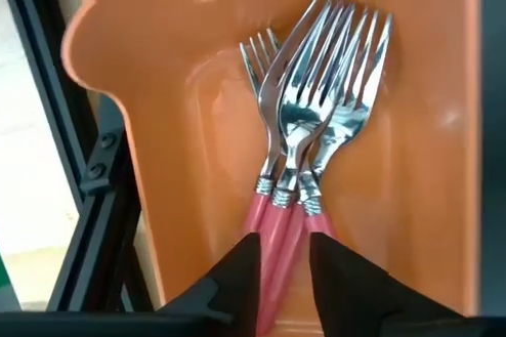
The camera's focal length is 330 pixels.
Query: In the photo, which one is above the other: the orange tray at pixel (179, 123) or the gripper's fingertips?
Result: The orange tray at pixel (179, 123)
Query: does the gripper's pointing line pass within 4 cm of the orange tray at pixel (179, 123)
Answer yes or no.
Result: No
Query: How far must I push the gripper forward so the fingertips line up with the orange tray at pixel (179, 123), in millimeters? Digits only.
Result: 101
